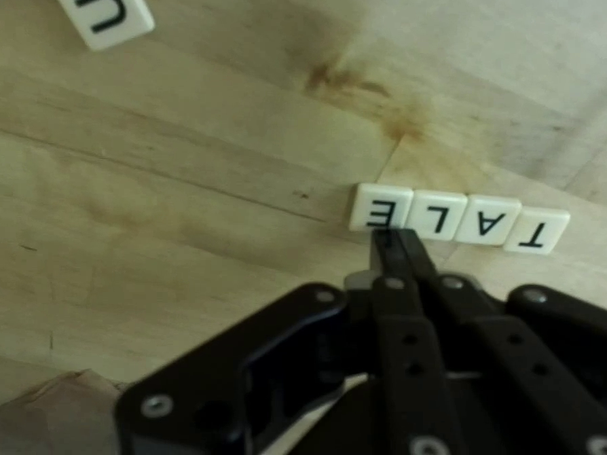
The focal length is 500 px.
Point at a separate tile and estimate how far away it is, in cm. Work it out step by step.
Location: (540, 223)
Endpoints: (512, 228), (562, 233)
Size in the image = sqrt((562 - 512)**2 + (233 - 228)**2) = 50 px
True size ~ 1.9 cm
Depth = focal length * true size / size in the image = 500 * 1.9 / 50 = 19.0 cm
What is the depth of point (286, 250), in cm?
18.3
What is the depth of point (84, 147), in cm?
15.5
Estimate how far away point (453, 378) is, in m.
0.097
